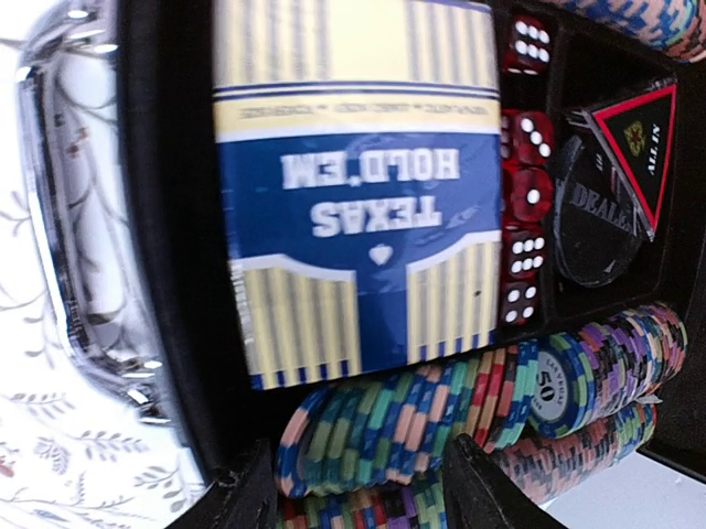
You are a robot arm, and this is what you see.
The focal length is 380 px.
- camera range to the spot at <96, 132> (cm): 8.1
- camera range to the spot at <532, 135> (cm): 9.3
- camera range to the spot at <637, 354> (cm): 10.8
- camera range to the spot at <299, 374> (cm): 8.5
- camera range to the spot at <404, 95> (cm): 7.5
